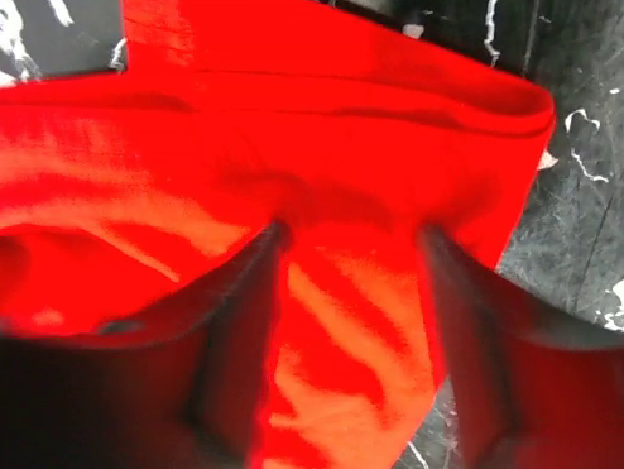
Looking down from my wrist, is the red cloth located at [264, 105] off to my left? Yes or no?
yes
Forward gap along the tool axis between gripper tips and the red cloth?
about 2.3cm
